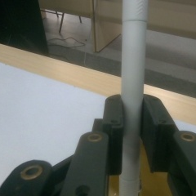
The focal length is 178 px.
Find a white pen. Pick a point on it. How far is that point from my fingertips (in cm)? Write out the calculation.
Where the fingertips would meet: at (129, 108), depth ≈ 11.2 cm
White pen: at (133, 61), depth ≈ 8.4 cm
Forward = object depth - fingertip depth = 8.4 - 11.2 = -2.8 cm
Right of the fingertips ≈ 0.0 cm
Down from the fingertips ≈ -2.4 cm
Straight-line distance = sqrt(forward^2 + right^2 + down^2) = sqrt((-2.8)^2 + 0.0^2 + (-2.4)^2) = 3.7 cm
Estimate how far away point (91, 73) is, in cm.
44.1
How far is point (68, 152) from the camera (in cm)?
25.9
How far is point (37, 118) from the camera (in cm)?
30.4
